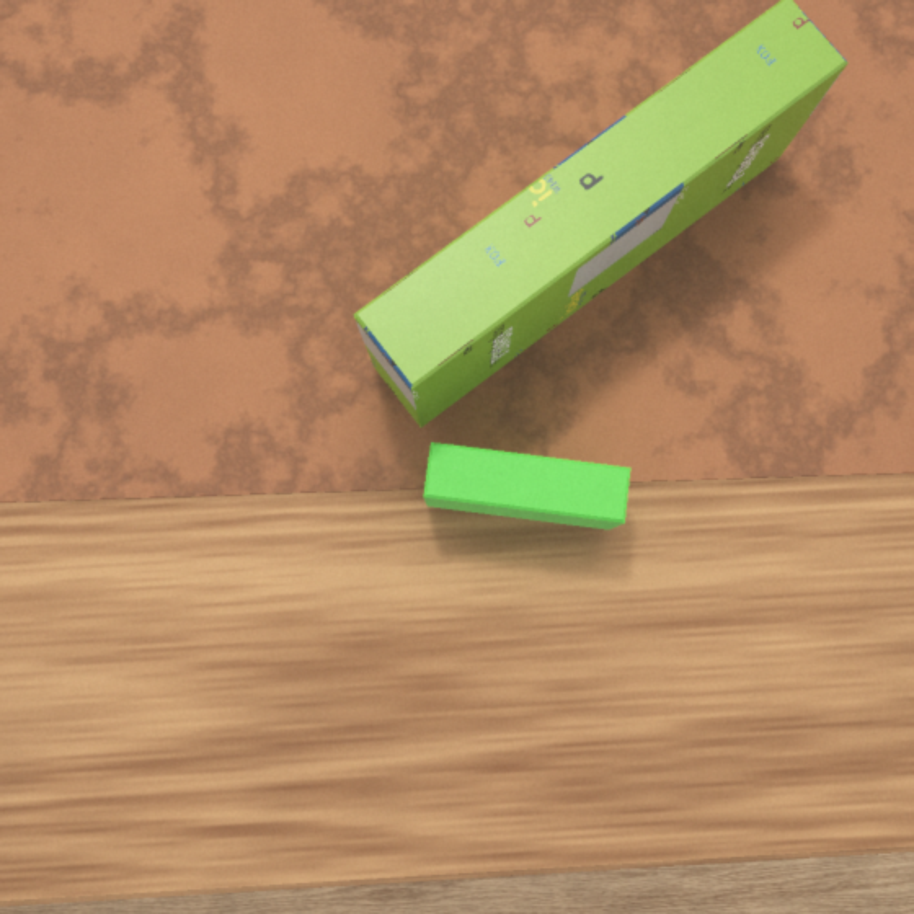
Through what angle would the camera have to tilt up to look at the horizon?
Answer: 82 deg.
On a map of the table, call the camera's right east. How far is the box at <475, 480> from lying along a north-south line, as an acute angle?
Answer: 80 deg.
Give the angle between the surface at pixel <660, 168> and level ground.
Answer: 0 deg.
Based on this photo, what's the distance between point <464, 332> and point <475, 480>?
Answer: 4.1cm.
